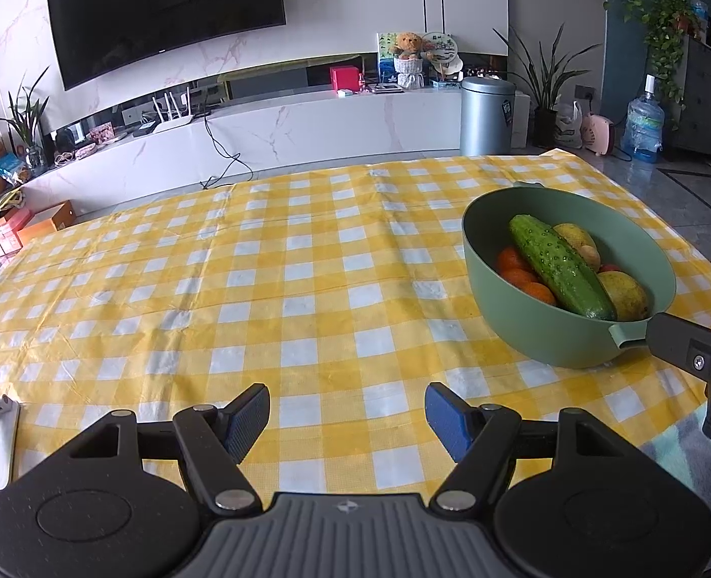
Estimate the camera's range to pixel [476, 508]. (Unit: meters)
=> about 0.06 m
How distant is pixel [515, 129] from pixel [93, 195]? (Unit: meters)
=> about 2.23 m
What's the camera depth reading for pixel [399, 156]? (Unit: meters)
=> about 1.71 m
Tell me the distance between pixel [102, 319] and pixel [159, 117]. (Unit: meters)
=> about 1.72 m
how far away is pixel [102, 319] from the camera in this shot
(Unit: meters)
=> about 0.35 m
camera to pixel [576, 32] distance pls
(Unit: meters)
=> about 1.59 m
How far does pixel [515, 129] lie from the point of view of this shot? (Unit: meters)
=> about 1.73 m
